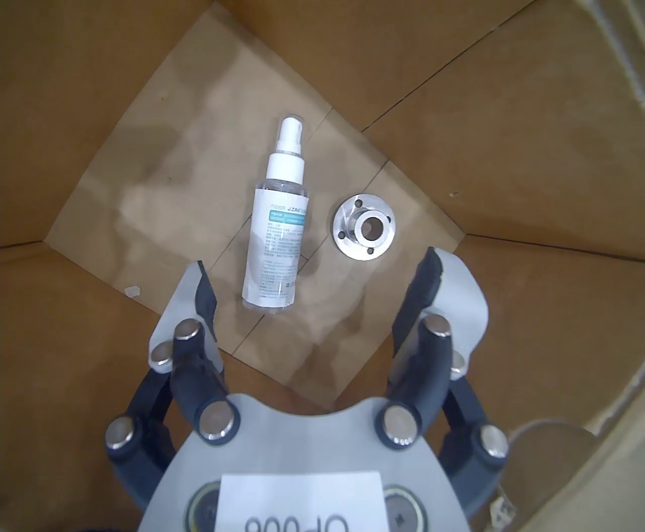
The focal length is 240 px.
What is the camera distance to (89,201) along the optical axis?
0.172m

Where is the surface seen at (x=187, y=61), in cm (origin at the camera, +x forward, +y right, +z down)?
(16.6, -8.9, -14.1)

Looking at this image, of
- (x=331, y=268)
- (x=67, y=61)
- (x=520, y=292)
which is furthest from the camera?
(x=331, y=268)

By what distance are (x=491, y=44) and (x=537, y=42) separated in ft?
0.052

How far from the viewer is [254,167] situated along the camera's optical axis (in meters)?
0.189

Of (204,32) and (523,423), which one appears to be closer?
(523,423)

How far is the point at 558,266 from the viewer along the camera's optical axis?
144mm

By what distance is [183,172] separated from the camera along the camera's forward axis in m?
0.181

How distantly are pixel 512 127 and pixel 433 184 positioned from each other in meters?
0.090

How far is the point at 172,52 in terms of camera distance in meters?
0.163

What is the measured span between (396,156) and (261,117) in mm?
111

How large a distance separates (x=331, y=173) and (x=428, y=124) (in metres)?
0.082

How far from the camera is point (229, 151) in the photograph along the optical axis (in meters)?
0.184

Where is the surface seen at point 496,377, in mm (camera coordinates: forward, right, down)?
(139, 113, 73)

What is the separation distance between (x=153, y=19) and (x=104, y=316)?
189 mm

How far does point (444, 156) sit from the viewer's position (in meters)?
0.154

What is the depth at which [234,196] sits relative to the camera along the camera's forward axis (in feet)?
0.625

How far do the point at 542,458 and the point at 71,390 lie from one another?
0.229m

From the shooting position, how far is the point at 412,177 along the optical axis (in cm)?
20.6

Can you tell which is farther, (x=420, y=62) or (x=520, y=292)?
(x=520, y=292)

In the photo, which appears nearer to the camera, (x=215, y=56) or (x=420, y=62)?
(x=420, y=62)

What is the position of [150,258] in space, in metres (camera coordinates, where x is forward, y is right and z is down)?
(0.188, -0.126, 0.001)

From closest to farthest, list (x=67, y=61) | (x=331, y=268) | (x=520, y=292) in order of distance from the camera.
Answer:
(x=67, y=61) < (x=520, y=292) < (x=331, y=268)
